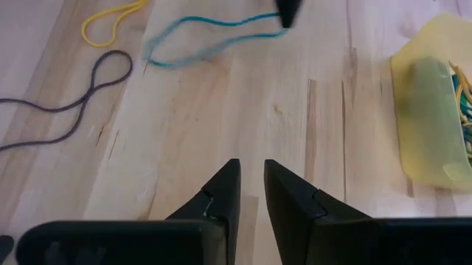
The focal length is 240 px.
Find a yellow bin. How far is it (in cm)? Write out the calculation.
Position in the image: (432, 103)
Edge pixels: (431, 20), (431, 185)
Apparent size = 185 − 20 = 165 px
Actual size ≈ 17.9 cm
Distance = focal length × actual size / apparent size = 240 × 17.9 / 165 = 26.0 cm
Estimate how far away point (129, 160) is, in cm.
19.5
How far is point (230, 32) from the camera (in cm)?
25.9
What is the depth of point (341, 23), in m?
0.308
